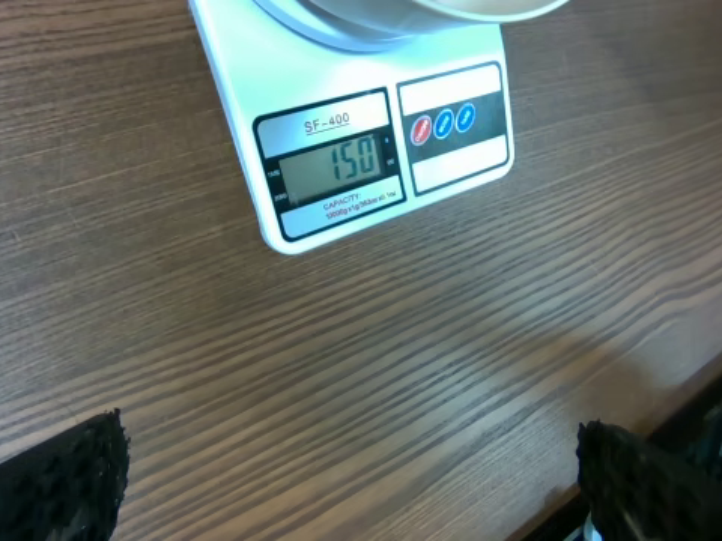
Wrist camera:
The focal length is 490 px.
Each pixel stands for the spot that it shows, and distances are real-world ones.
[INFO] distance the spot at pixel (187, 389) to the spot at pixel (710, 493): 20 cm
[INFO] point-to-point distance the spot at pixel (333, 139)–the spot at pixel (12, 95): 12 cm
[INFO] distance camera to the spot at pixel (187, 389): 22 cm
[INFO] distance from camera to the spot at pixel (441, 238): 27 cm
[INFO] viewer distance to the spot at pixel (12, 95): 18 cm
